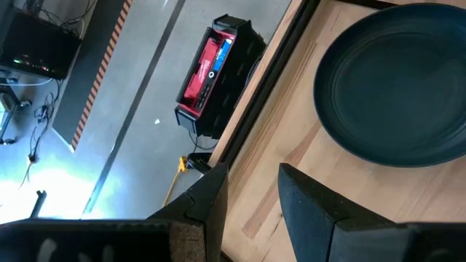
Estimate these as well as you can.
Measured only along the gripper's pointing direction, how far away from the fingertips is the charcoal plate?

20.7 centimetres

